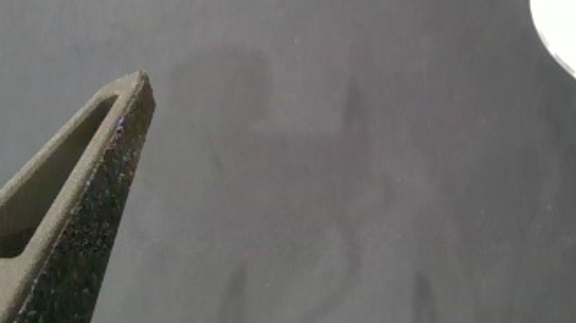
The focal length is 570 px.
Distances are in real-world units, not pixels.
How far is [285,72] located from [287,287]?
13.0cm

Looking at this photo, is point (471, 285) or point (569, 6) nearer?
point (471, 285)

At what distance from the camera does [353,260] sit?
0.331 metres

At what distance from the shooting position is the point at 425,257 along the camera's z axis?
12.99 inches

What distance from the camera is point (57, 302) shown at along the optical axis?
8.3 cm

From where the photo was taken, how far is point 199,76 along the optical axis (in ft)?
1.182

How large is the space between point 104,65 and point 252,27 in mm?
96

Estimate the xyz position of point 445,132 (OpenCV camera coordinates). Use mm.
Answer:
(98, -18, 348)

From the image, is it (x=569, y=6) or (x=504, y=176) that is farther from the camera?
(x=569, y=6)

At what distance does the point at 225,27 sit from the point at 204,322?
0.592ft

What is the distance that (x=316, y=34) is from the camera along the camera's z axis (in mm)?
366

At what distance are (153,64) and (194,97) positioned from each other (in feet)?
0.114

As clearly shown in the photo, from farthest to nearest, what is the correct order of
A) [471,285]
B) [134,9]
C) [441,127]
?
[134,9] > [441,127] > [471,285]

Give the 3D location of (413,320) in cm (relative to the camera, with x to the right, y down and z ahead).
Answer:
(7.1, 8.8, 32.2)

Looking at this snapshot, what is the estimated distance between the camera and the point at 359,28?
366mm

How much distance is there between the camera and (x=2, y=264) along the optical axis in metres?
0.079

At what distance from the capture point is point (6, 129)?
35.4 centimetres

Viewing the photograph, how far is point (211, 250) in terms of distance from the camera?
33.4 cm

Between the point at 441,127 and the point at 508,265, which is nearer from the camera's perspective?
the point at 508,265

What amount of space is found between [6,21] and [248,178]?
19.0 centimetres

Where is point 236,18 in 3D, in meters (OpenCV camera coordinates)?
(-0.033, -0.094, 0.370)

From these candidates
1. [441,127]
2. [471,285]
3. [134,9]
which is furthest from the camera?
[134,9]

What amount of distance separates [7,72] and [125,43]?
0.243 feet
